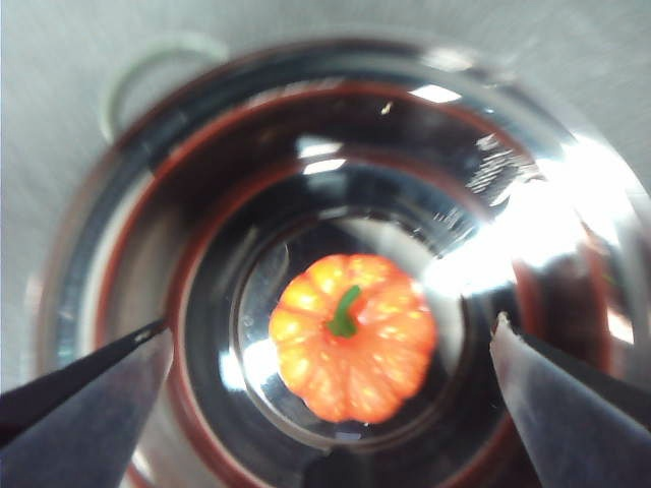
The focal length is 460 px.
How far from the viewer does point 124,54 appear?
1.140ft

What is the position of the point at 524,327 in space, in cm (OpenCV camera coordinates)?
(9.8, 4.4, 23.6)

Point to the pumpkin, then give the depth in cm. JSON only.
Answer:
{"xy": [352, 338], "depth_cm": 19.4}

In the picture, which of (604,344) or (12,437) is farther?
(604,344)

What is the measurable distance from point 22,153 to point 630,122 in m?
0.43

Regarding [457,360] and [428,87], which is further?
[457,360]

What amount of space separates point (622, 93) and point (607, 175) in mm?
206

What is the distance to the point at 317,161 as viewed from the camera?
25.1 cm

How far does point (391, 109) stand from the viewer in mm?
213

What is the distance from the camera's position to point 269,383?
0.846ft

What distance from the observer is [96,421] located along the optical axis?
93 mm

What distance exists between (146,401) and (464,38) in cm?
33.6

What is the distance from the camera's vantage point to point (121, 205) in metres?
0.20

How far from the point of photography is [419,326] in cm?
19.5

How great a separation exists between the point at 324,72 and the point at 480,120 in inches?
2.79

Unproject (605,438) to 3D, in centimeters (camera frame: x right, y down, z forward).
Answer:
(5.1, 3.7, 8.7)

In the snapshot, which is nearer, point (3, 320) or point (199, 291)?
point (199, 291)

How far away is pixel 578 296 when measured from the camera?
0.20 meters
